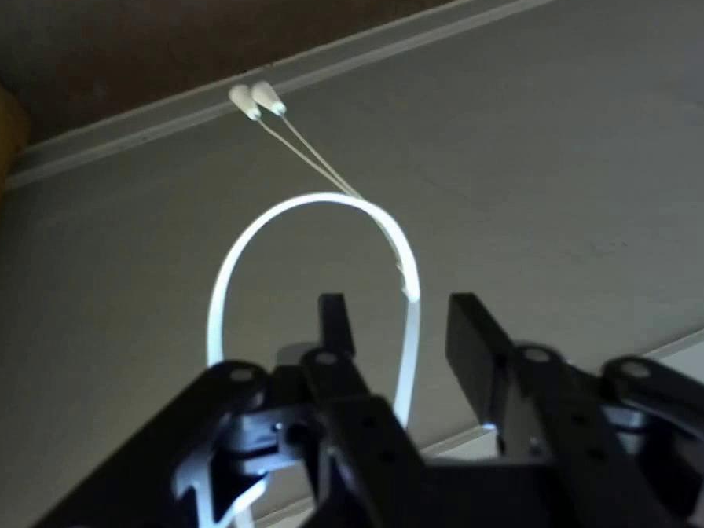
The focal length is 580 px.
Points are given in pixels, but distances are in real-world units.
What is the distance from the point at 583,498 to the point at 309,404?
54 mm

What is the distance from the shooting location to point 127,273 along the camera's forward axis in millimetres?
542

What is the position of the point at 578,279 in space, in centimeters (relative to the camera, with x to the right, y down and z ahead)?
(16.7, 1.1, 44.6)

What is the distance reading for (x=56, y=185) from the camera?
69.5 cm

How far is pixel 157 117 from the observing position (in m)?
0.786

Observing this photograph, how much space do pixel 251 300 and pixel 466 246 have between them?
188 millimetres

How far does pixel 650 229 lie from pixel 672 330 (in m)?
0.103

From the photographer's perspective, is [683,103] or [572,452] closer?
[572,452]

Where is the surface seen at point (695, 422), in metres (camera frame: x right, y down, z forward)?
(0.061, 0.028, 0.110)

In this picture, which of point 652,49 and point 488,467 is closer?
point 488,467

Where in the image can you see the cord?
[218, 305]

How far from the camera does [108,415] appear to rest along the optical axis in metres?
0.417

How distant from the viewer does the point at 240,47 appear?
91.9cm

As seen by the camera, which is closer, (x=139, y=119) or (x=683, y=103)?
(x=683, y=103)

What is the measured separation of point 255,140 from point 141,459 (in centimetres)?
63.6

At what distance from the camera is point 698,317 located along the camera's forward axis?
1.331 feet

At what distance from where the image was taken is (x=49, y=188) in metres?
0.695

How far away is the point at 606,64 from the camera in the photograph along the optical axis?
26.66 inches
